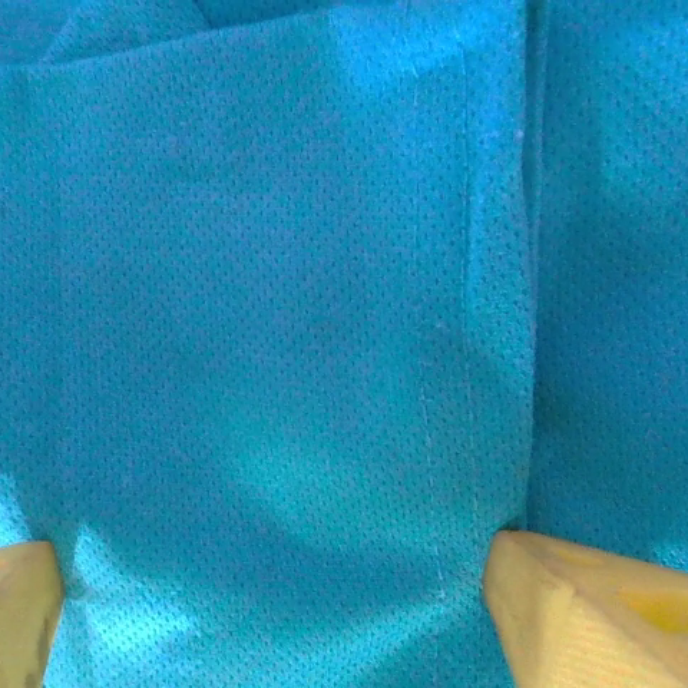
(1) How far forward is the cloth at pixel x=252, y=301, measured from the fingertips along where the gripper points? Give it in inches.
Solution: 0.7 in
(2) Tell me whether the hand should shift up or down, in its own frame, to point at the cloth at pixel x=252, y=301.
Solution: up
